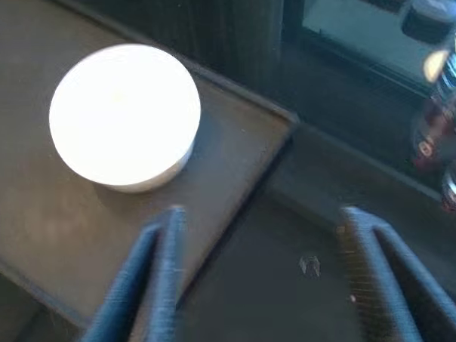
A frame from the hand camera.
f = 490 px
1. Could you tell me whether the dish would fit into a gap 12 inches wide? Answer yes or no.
Yes
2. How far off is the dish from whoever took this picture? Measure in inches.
17.1
